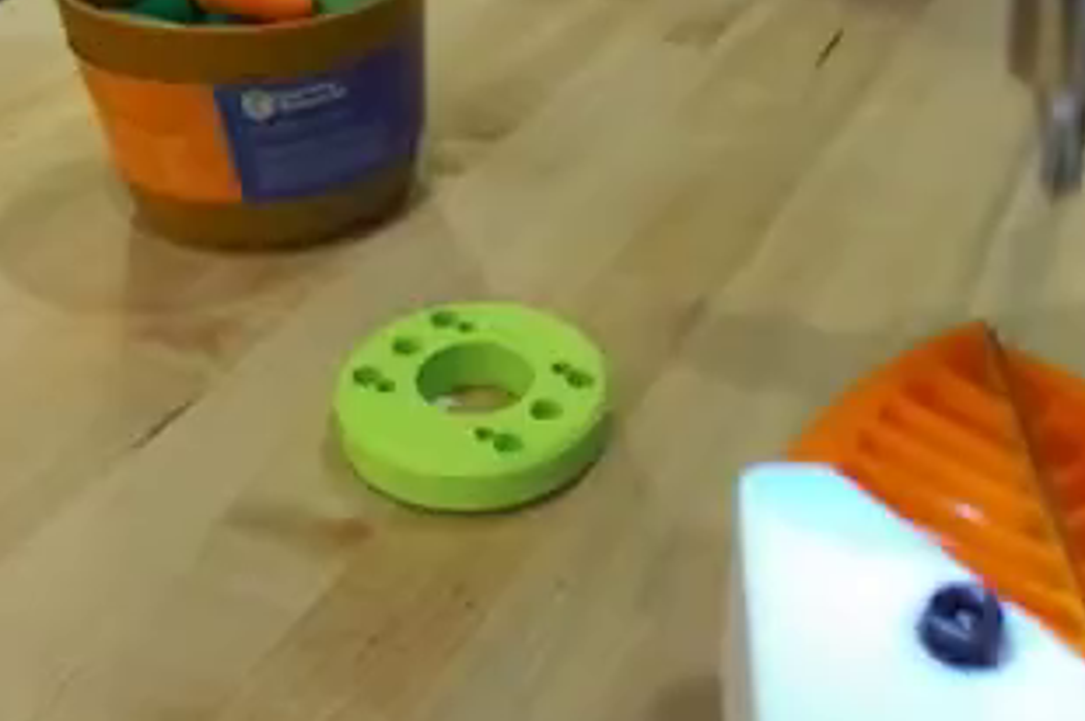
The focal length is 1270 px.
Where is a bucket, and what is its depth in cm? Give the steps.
Pixel: (257, 113)
Edges: (82, 75), (421, 75)
Apparent size = 421 − 82 = 339 px
Real size ≈ 12.2 cm
Depth = focal length × real size / apparent size = 1270 × 12.2 / 339 = 45.7 cm
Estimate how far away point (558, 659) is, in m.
0.35
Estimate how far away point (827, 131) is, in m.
0.61
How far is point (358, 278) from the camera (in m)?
0.50
